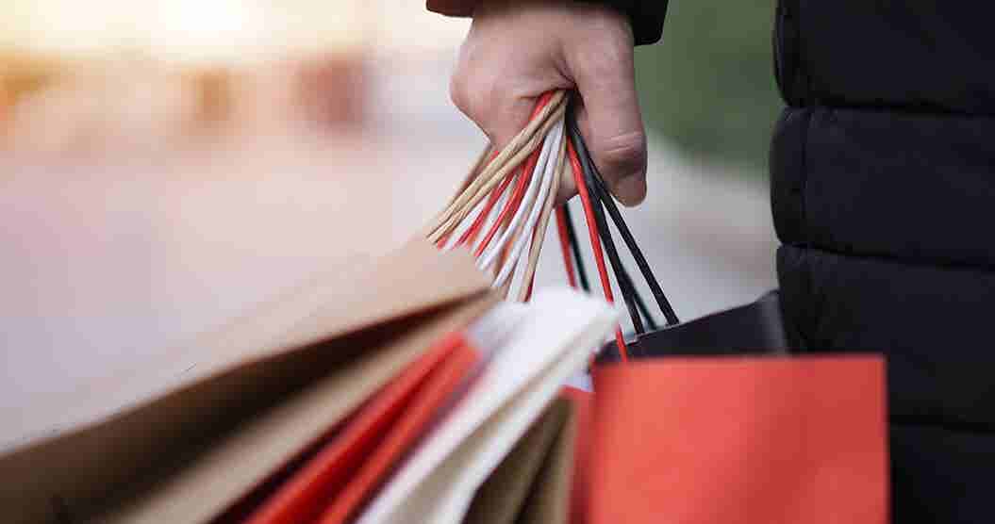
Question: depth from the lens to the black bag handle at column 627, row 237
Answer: About 67.3 centimeters from the camera.

